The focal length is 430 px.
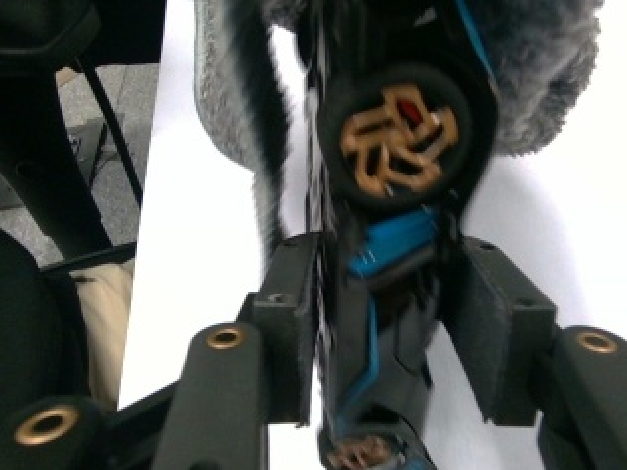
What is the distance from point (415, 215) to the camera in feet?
0.25

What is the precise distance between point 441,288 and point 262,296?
0.120ft

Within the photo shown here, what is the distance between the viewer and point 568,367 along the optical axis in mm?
61

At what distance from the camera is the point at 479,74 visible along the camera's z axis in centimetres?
6.7

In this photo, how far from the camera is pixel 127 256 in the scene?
18.45 inches

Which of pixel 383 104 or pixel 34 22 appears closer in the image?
pixel 383 104

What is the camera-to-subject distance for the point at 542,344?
6.9 cm

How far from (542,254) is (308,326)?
15.3 centimetres

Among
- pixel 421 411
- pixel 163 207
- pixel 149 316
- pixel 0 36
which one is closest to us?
pixel 421 411

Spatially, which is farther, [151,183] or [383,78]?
[151,183]

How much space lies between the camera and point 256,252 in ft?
0.70

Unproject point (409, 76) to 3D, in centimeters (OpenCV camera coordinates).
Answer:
(1.5, -2.5, 6.6)

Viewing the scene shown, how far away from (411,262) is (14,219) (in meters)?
1.39

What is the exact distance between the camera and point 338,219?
0.08 m

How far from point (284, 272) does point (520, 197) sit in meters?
0.17

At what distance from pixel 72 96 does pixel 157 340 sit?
5.343 ft

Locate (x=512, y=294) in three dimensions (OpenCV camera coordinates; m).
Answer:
(0.034, 0.010, 0.071)

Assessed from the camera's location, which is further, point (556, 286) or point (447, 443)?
point (556, 286)

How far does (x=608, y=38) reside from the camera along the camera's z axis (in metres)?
0.27

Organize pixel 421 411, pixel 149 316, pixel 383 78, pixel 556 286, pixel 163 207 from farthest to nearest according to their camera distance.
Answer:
pixel 163 207 → pixel 149 316 → pixel 556 286 → pixel 421 411 → pixel 383 78

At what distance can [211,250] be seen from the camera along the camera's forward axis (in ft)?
0.71

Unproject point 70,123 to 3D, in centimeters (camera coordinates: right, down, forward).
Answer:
(-78.2, -35.9, 143.8)
